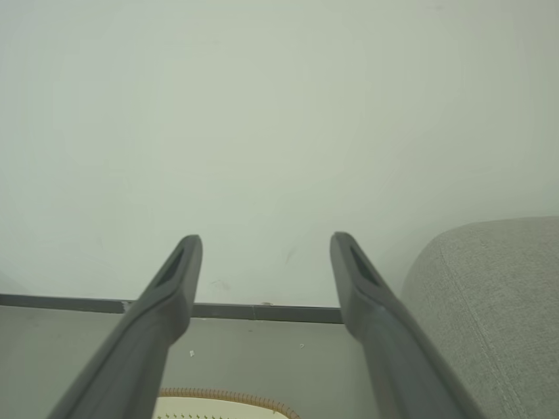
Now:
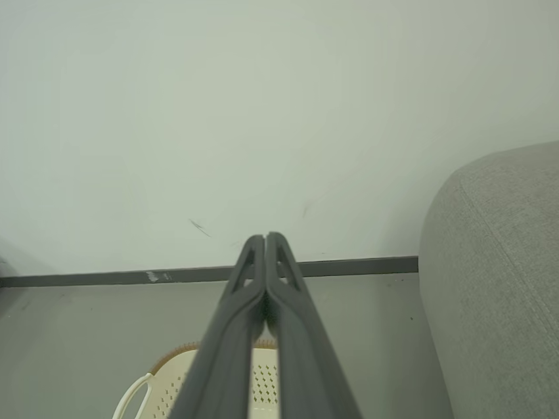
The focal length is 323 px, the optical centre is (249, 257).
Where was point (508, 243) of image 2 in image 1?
[482, 323]
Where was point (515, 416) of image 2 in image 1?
out of view
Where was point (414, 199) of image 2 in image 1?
[394, 256]
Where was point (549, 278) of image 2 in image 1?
[521, 366]
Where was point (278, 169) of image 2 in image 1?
[265, 215]
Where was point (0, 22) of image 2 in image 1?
[3, 45]
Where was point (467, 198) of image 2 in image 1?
[445, 268]
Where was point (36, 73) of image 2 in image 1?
[32, 97]
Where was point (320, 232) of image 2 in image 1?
[301, 278]
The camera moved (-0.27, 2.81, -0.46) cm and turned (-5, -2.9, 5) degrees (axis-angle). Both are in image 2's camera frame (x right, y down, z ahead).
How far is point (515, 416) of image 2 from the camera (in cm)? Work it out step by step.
Same point in image 1: out of view, so can't triangulate
Estimated depth ≈ 22.3 cm
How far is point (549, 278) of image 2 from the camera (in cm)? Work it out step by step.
Same point in image 1: (521, 366)
Lens distortion: too large to triangulate
Estimated depth ≈ 23.8 cm
